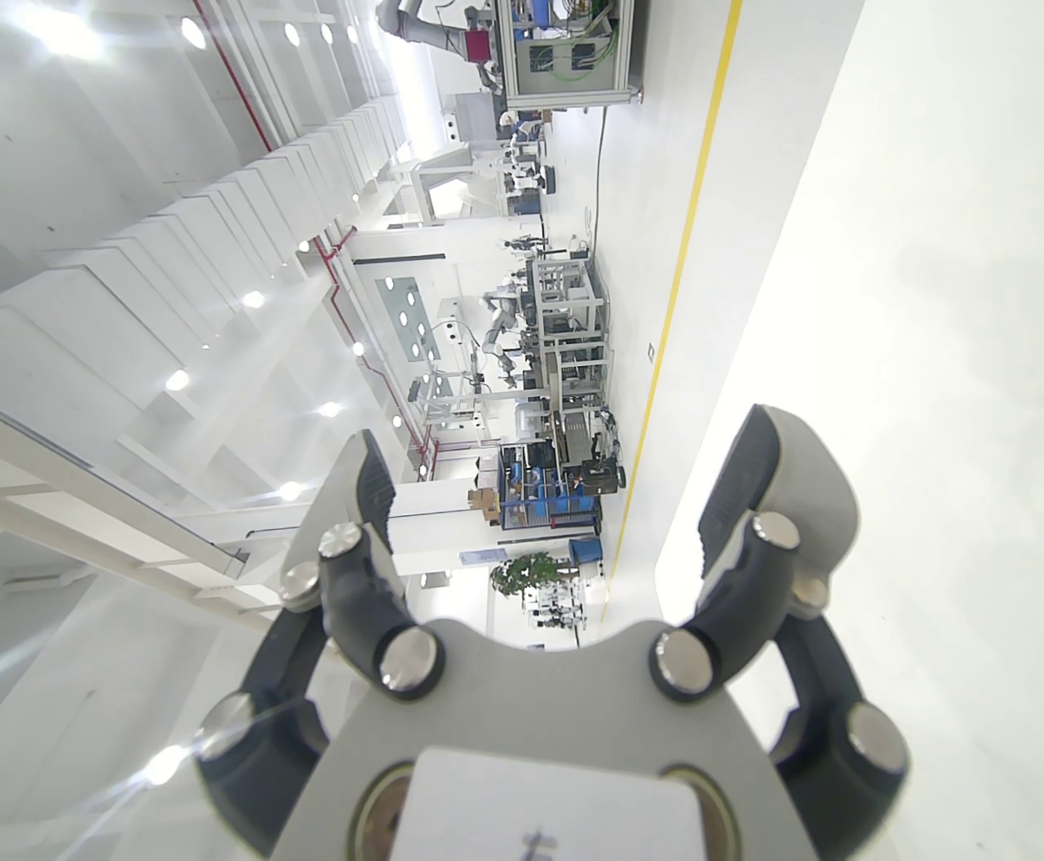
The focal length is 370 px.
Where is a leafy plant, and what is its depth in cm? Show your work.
Location: (534, 569)
Edge pixels: (492, 584), (557, 561)
Apparent span = sqrt((557 - 492)**2 + (584 - 561)**2) = 69 px
True span ~ 113.0 cm
Distance = focal length * true span / apparent span = 370 * 113.0 / 69 = 605.9 cm
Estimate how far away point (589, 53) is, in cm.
230.4
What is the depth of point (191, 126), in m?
3.257
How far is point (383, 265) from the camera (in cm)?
586.5
